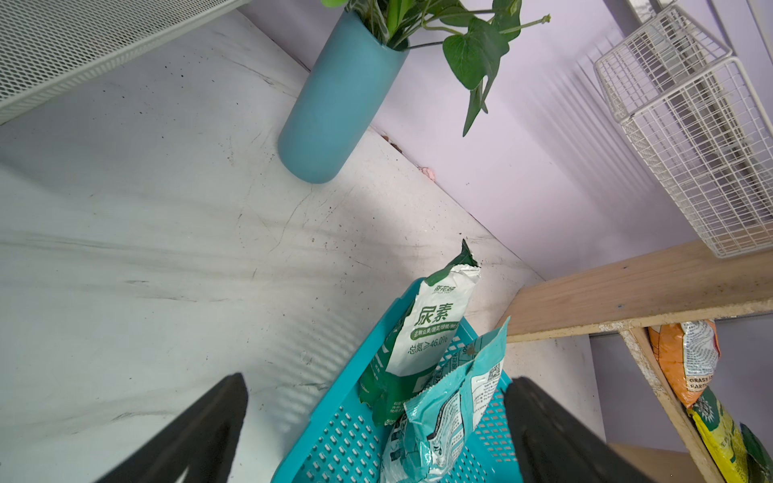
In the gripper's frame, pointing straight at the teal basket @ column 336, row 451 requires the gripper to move down.
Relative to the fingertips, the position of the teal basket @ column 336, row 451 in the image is lower.
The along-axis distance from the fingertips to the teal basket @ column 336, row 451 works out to 10.6 centimetres.
